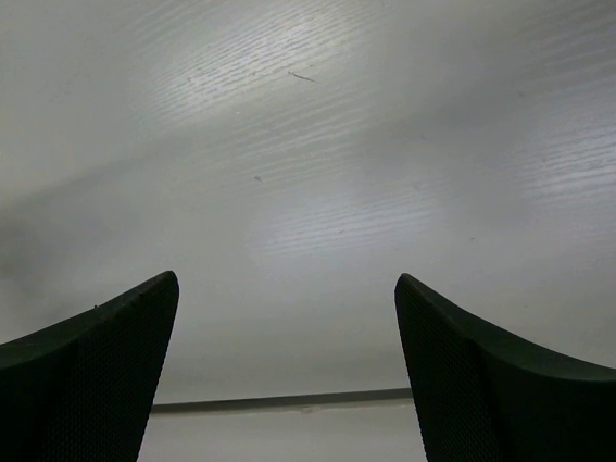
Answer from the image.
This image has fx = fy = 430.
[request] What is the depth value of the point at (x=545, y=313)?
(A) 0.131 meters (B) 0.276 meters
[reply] (B)
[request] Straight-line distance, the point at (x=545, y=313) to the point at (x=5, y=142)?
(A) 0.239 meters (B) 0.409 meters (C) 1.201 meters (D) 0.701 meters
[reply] (B)
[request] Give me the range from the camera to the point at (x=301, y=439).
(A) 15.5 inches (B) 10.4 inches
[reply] (A)
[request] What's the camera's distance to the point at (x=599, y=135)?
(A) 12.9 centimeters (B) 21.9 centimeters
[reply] (B)
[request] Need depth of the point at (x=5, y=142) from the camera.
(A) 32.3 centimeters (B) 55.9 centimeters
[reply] (A)
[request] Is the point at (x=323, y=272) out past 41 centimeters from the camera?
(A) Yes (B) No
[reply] (B)
